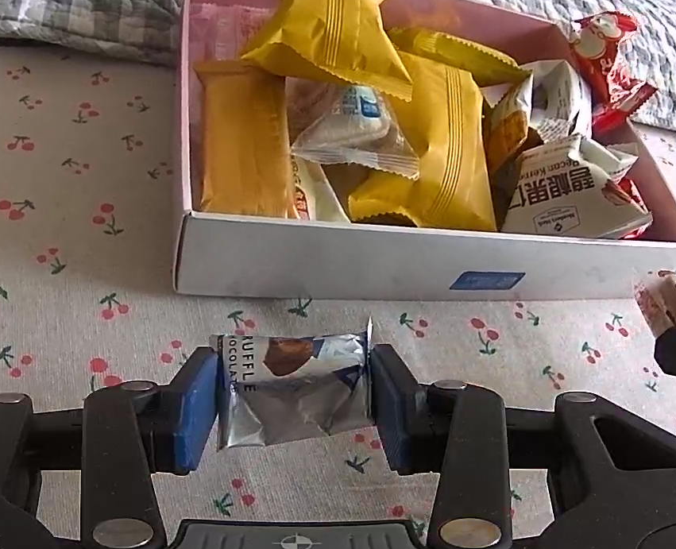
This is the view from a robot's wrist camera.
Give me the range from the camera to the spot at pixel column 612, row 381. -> ~24.7 cm.
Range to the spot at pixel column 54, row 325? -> ~19.8 cm.
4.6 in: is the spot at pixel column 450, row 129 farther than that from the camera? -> Yes.
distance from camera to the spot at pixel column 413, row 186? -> ~24.9 cm.
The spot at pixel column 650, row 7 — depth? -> ~50.2 cm.
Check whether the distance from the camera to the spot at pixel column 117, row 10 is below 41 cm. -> Yes.
